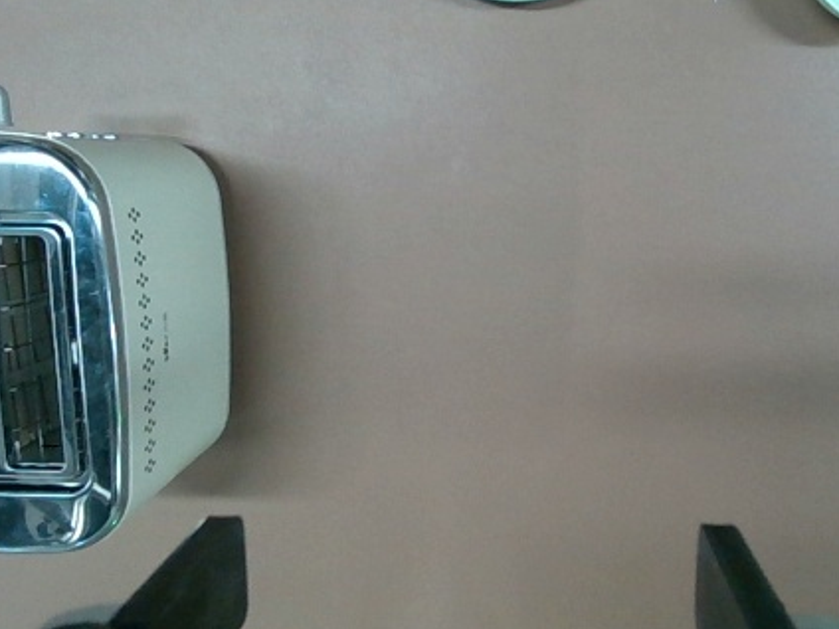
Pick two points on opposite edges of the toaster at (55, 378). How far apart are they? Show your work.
Physical span ~ 25.0 cm
Edge pixels: (55, 133), (55, 550)
Span in the image = 550 - 133 = 417 px
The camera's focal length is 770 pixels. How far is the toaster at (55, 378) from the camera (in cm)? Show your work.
Depth = focal length * physical span / span in the image = 770 * 25.0 / 417 = 46.2 cm
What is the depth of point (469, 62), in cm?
57.9
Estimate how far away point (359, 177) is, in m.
0.59
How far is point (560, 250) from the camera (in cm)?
59.9
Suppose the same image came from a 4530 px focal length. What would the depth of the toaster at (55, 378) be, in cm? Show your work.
Depth = focal length * physical span / span in the image = 4530 * 25.0 / 417 = 271.6 cm
